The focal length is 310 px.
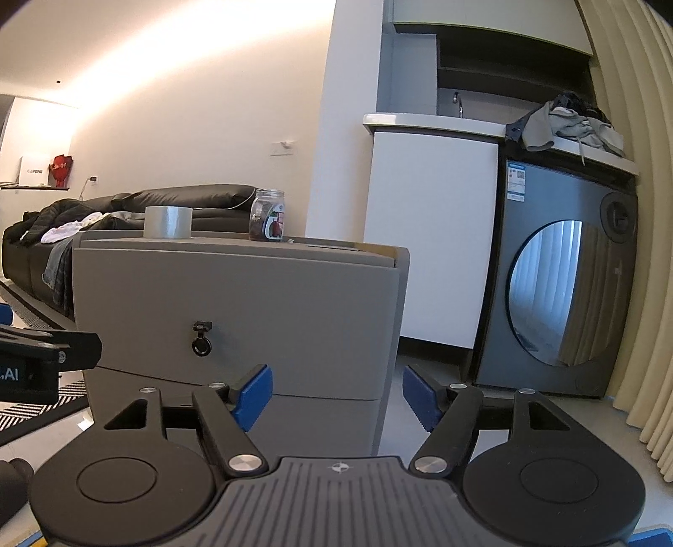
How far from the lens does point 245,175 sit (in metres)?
1.873

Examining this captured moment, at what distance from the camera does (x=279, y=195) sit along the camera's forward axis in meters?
0.608

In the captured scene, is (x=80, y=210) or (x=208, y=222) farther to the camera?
(x=80, y=210)

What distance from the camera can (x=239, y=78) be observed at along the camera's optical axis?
70.19 inches

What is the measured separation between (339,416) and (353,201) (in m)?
1.005

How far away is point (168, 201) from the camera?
1.713 m

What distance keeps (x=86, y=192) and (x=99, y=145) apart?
21.50 inches

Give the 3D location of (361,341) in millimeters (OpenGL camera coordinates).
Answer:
(26, -48, -341)

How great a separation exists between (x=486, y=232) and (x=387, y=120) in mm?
533

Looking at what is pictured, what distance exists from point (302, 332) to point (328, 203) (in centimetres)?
100.3

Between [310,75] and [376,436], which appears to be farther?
[310,75]

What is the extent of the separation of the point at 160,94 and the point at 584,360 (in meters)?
3.420

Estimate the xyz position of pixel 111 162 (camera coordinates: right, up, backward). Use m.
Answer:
(-2.287, 1.369, -2.318)

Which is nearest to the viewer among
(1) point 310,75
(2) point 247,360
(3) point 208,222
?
(2) point 247,360

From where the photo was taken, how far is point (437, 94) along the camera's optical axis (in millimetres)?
1340

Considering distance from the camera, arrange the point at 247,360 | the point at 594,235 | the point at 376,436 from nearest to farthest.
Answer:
the point at 247,360 → the point at 376,436 → the point at 594,235

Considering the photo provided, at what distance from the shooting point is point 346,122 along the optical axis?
1163 millimetres

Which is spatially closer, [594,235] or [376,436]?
[376,436]

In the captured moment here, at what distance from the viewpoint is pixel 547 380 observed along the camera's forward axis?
92.6 centimetres

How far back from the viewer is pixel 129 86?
2.127 meters

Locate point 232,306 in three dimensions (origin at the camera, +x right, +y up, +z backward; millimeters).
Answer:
(-112, -9, -320)

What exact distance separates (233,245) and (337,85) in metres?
1.200

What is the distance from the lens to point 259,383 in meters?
0.111
